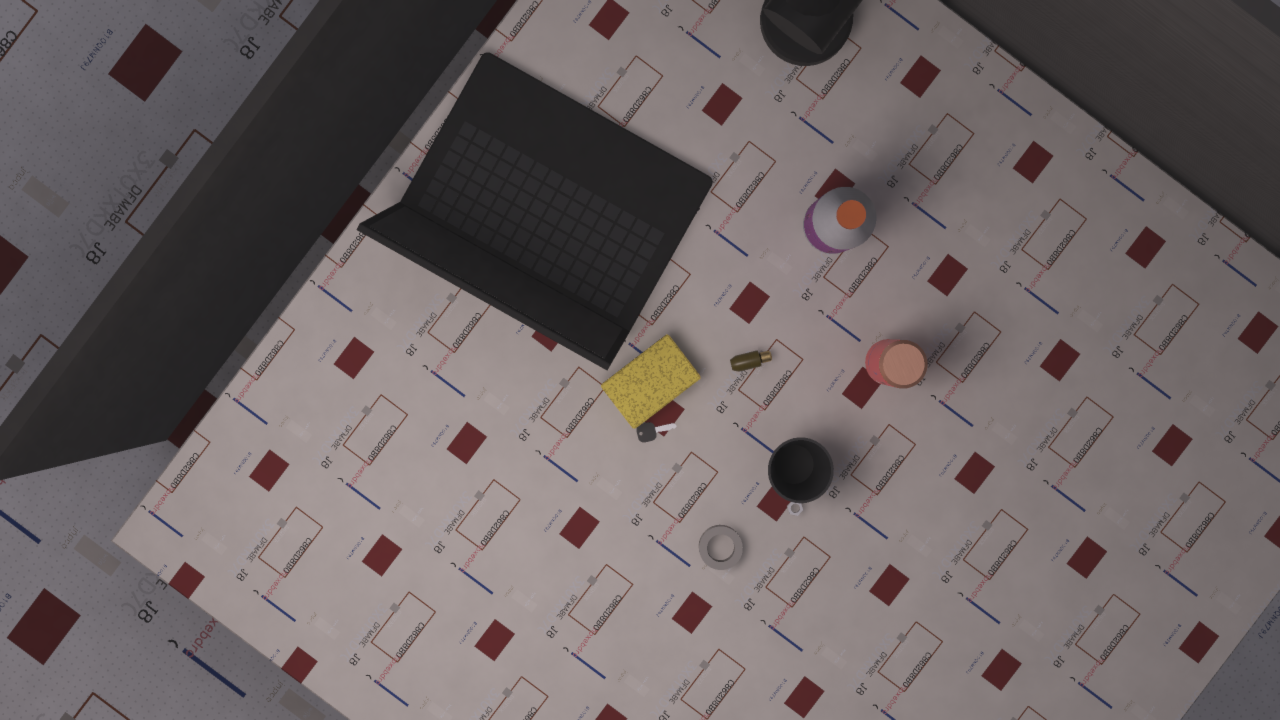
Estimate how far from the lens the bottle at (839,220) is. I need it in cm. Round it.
198
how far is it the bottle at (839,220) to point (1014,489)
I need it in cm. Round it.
43
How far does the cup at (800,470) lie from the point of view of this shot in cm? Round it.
218
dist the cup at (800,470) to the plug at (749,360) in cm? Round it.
14
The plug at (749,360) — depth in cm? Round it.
217
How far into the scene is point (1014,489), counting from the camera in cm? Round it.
219
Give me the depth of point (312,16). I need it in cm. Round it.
207
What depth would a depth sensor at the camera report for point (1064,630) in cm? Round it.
219
